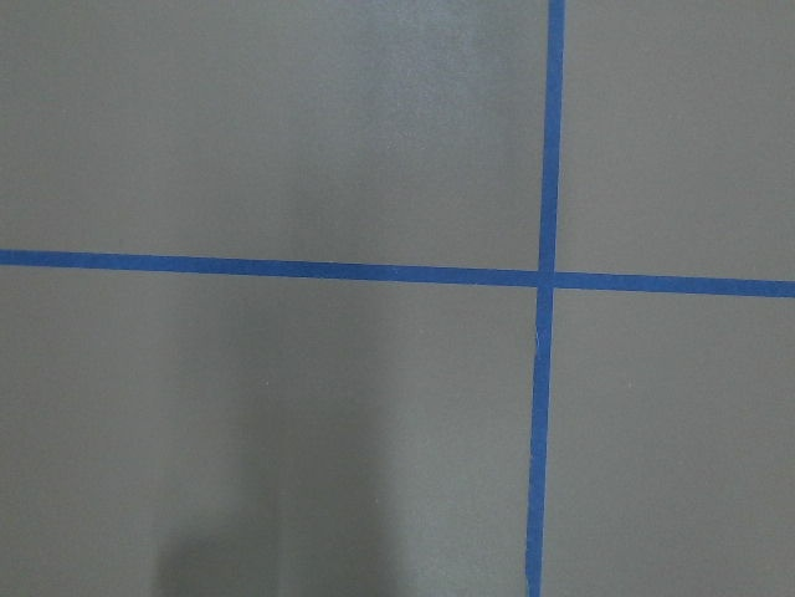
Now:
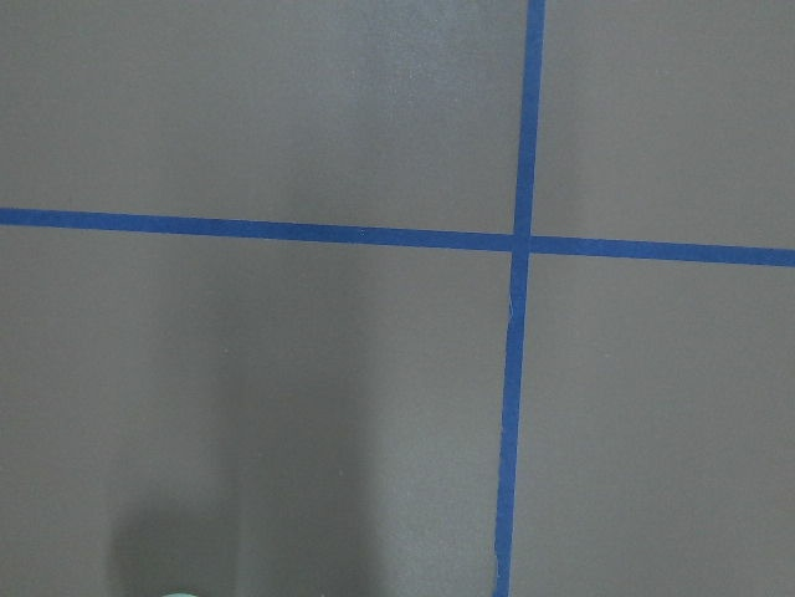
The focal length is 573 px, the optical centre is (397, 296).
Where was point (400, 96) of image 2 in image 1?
[429, 142]
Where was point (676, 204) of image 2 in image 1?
[692, 240]
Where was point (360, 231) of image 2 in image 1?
[393, 270]
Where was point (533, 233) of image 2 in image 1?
[557, 269]
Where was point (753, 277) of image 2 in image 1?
[767, 309]
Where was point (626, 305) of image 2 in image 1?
[647, 336]
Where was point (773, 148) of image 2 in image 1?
[783, 186]
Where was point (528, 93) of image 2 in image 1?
[549, 138]
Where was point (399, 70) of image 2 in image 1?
[427, 118]
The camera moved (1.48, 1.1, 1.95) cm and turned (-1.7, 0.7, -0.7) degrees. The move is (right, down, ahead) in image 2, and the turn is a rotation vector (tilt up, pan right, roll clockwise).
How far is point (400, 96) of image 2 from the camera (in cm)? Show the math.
In image 1: (429, 142)
Lens distortion: small
Corrected for the turn = (429, 142) rotated by (1.7, -0.7, 0.7) degrees = (424, 124)
Disparity in y = 124 - 96 = 28 px
Pixels from centre = 124 - 296 = -172 px
Depth = (focal length * move down - pixels from centre * move ahead) / disparity = (573 * 1.1 - (-172) * 1.95) / 28 = (630.3 - (-335.4)) / 28 = 965.7 / 28 = 34.5 cm
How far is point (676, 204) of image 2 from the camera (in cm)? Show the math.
In image 1: (692, 240)
Lens distortion: small
Corrected for the turn = (692, 240) rotated by (1.7, -0.7, 0.7) degrees = (685, 227)
Disparity in y = 227 - 204 = 23 px
Pixels from centre = 227 - 296 = -69 px
Depth = (focal length * move down - pixels from centre * move ahead) / disparity = (573 * 1.1 - (-69) * 1.95) / 23 = (630.3 - (-134.55)) / 23 = 764.85 / 23 = 33.3 cm
